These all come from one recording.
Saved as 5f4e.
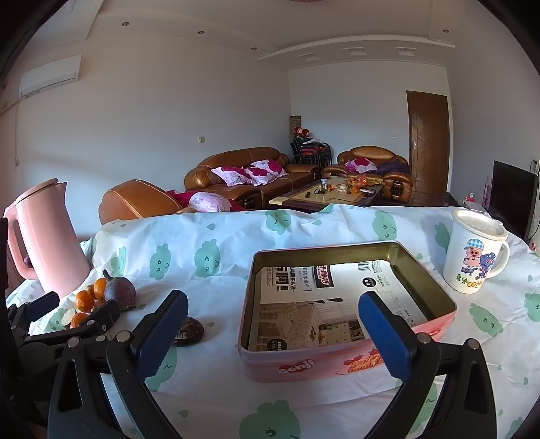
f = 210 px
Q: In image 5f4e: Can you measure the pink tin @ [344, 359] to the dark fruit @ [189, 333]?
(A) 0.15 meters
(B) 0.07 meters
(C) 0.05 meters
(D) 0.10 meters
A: A
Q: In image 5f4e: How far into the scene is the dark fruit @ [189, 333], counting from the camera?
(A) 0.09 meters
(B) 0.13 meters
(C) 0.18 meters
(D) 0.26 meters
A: C
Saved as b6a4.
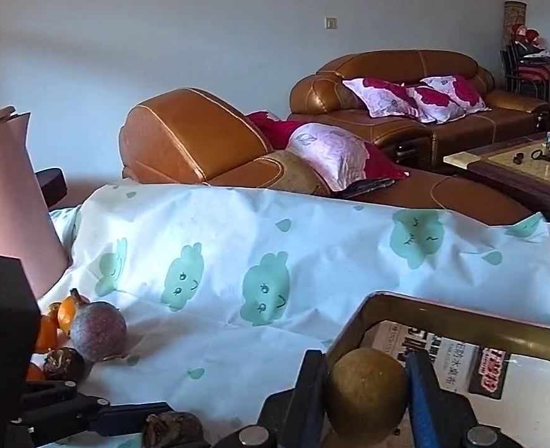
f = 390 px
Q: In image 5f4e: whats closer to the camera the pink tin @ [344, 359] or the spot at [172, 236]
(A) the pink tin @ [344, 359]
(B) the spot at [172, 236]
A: A
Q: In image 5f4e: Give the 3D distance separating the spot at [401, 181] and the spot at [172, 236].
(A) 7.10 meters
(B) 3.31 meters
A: B
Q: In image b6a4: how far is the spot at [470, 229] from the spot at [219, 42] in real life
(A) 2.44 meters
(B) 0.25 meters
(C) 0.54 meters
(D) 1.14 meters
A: A
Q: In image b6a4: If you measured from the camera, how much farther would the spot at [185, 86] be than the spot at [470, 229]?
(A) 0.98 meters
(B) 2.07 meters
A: B
